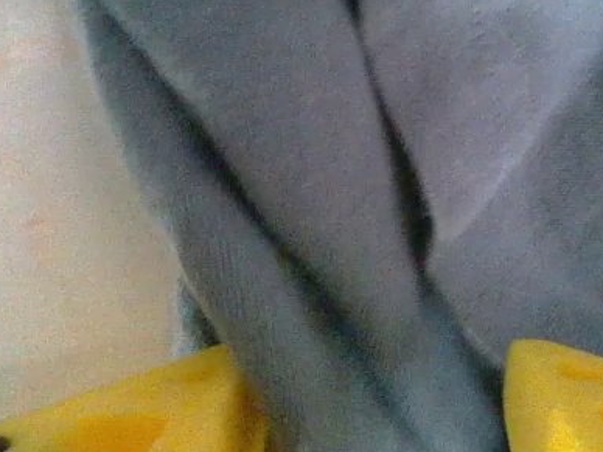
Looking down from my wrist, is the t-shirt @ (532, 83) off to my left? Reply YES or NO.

NO

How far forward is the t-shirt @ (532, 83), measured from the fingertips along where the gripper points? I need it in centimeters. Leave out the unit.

2.0

